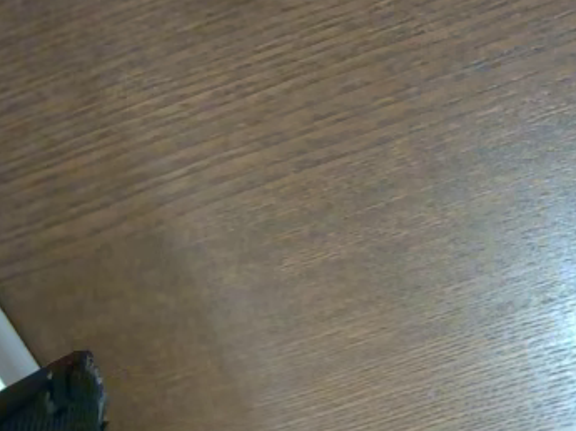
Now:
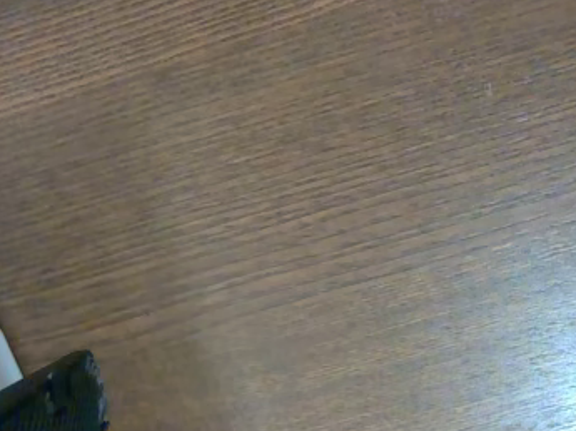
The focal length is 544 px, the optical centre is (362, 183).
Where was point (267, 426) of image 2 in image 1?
[247, 318]
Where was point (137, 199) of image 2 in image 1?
[79, 79]
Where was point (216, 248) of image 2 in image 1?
[173, 130]
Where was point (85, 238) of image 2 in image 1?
[28, 127]
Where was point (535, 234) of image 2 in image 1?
[524, 96]
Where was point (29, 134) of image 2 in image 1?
out of view
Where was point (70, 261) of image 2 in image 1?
[15, 154]
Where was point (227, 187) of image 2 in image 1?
[178, 60]
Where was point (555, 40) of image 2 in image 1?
out of view
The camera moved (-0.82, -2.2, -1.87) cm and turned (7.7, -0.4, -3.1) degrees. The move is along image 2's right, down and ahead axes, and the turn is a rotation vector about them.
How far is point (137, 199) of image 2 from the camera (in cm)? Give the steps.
Match in image 1: (79, 79)
Lens distortion: small
Corrected for the turn = (79, 79) rotated by (-7.7, 0.4, 3.1) degrees = (93, 139)
Disparity in y = 139 − 199 = -60 px
Pixels from centre = 139 − 183 = -44 px
Depth = (focal length × move down − pixels from centre × move ahead) ÷ disparity = (544 × (-2.2) − (-44) × (-1.87)) ÷ (-60) = (-1196.8 − 82.28) ÷ (-60) = -1279.08 ÷ (-60) = 21.3 cm
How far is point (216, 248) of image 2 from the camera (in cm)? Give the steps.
Match in image 1: (173, 130)
Lens distortion: small
Corrected for the turn = (173, 130) rotated by (-7.7, 0.4, 3.1) degrees = (179, 193)
Disparity in y = 193 − 248 = -55 px
Pixels from centre = 193 − 183 = 10 px
Depth = (focal length × move down − pixels from centre × move ahead) ÷ disparity = (544 × (-2.2) − 10 × (-1.87)) ÷ (-55) = (-1196.8 − (-18.7)) ÷ (-55) = -1178.1 ÷ (-55) = 21.4 cm
